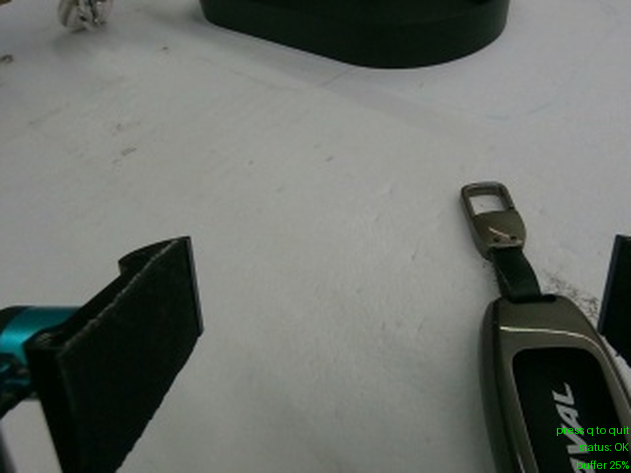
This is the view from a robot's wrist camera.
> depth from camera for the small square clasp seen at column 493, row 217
175mm
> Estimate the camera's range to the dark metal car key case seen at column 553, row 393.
122mm
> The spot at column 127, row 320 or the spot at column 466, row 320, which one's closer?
the spot at column 127, row 320
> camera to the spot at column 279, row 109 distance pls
274mm
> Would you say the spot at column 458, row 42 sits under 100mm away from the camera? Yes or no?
no
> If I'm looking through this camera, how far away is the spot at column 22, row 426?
159mm
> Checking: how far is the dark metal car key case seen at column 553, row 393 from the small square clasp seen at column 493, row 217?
76mm
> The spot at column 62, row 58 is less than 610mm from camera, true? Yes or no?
yes
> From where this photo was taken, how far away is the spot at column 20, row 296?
204mm
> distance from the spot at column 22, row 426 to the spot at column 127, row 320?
126mm
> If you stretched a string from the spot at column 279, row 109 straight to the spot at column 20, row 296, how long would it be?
169mm
